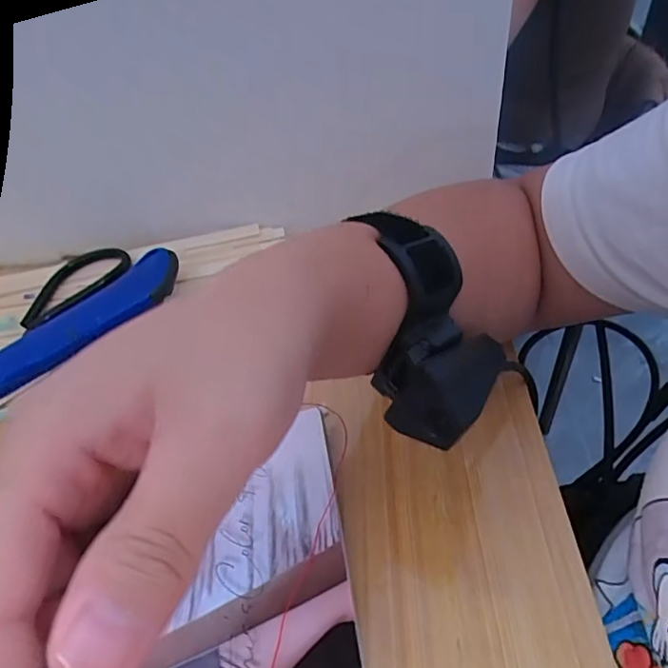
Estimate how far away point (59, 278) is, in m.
0.396
